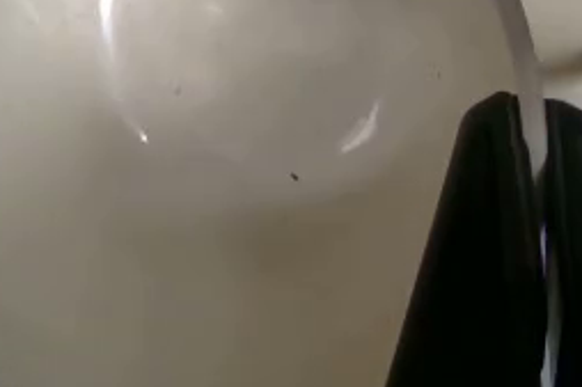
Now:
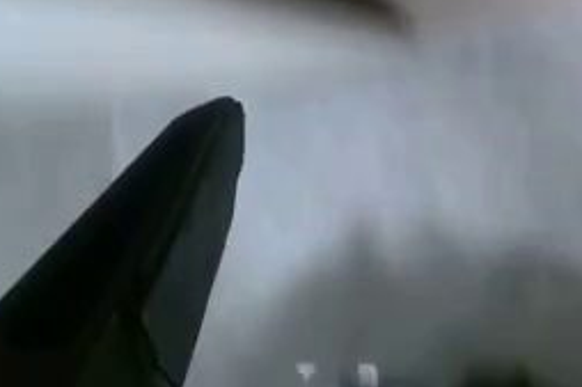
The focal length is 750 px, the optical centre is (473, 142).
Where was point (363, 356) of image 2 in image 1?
out of view
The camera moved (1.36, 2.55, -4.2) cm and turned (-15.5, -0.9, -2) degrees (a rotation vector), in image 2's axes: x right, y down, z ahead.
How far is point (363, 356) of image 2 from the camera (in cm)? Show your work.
In image 1: out of view, so can't triangulate
Depth: about 82.7 cm
